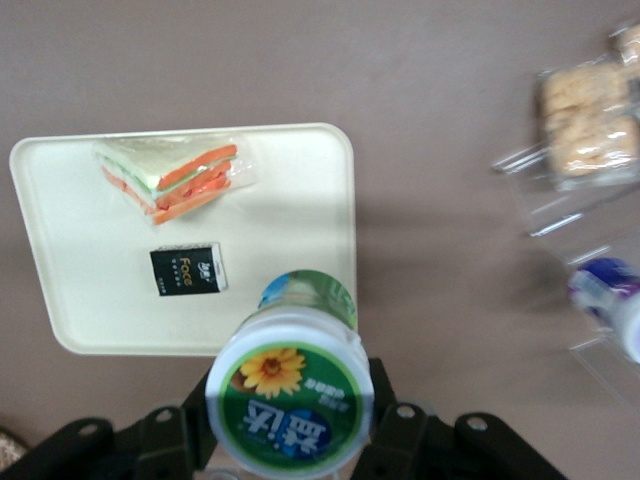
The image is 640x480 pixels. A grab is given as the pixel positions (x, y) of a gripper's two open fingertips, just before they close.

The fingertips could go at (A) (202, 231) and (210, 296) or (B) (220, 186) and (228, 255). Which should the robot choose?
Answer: A

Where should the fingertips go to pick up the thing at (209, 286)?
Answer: [[177, 234], [186, 297]]

